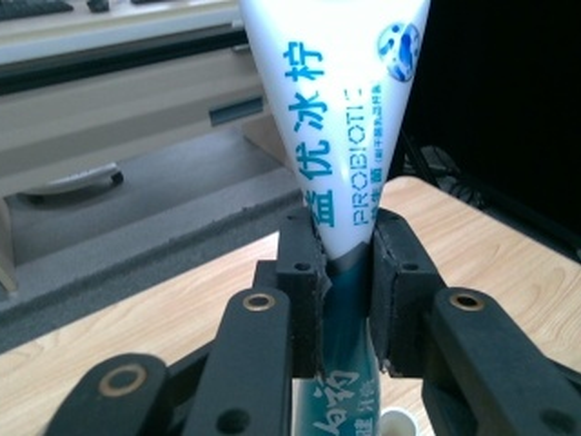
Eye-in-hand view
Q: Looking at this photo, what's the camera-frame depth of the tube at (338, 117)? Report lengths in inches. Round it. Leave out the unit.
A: 3
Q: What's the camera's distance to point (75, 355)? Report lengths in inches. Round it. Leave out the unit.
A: 15
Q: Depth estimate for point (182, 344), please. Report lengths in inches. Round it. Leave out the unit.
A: 15
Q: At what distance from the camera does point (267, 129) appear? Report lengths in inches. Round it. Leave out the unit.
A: 73
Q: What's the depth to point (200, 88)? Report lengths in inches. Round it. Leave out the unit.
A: 52
